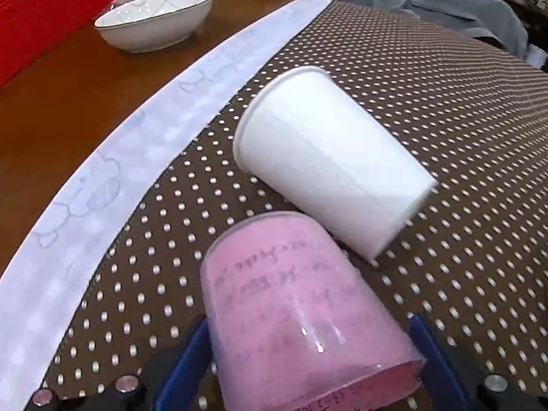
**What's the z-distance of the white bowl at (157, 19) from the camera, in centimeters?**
27.1 centimeters

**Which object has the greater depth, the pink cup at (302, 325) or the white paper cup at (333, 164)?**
The white paper cup

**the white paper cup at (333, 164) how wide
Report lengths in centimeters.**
5.7 centimeters

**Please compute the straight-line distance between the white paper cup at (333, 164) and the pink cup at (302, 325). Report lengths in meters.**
0.075 meters

